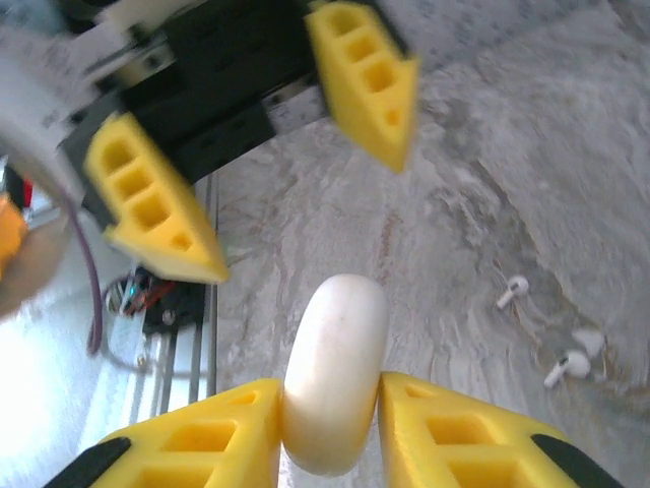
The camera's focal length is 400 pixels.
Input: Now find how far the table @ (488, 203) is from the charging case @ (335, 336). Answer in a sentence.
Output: The estimated distance from the table @ (488, 203) to the charging case @ (335, 336) is 0.368 m.
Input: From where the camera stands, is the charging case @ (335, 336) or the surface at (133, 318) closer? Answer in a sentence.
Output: For the charging case @ (335, 336) versus the surface at (133, 318), closer to the camera is the charging case @ (335, 336).
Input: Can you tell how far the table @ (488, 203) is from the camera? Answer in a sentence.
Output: The z-distance from the camera to the table @ (488, 203) is 0.407 m.
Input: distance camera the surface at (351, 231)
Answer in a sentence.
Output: The range from the camera to the surface at (351, 231) is 0.448 m.
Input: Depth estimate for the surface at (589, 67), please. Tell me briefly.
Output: The surface at (589, 67) is at a depth of 0.524 m.
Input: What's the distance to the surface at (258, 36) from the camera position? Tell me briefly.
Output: The surface at (258, 36) is at a depth of 0.168 m.
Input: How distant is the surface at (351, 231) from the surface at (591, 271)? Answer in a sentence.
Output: The vector from the surface at (591, 271) to the surface at (351, 231) has a length of 0.230 m.
